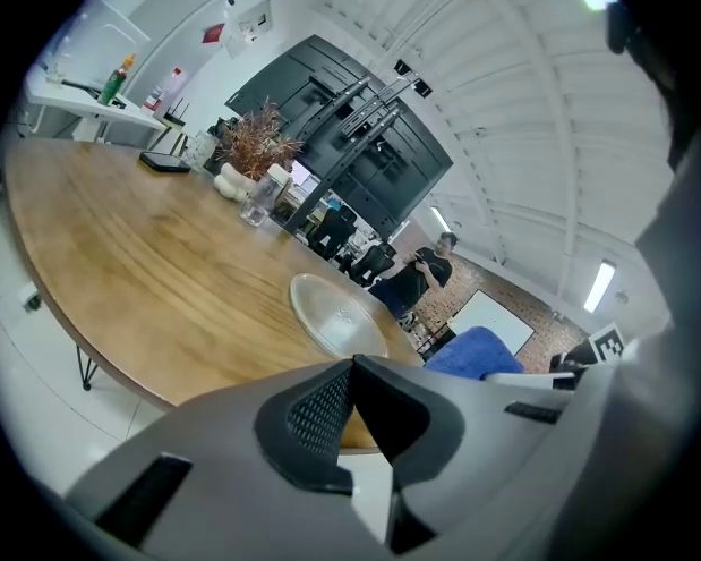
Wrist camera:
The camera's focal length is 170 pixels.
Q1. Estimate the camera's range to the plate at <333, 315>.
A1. 1.1 feet

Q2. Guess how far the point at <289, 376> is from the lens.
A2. 0.3 feet

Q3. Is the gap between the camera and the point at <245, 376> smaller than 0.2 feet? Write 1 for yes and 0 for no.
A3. 0

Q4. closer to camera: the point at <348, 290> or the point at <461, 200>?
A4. The point at <348, 290>

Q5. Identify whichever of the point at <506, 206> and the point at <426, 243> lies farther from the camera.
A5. The point at <426, 243>

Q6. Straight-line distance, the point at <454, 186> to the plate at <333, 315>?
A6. 11.7 feet

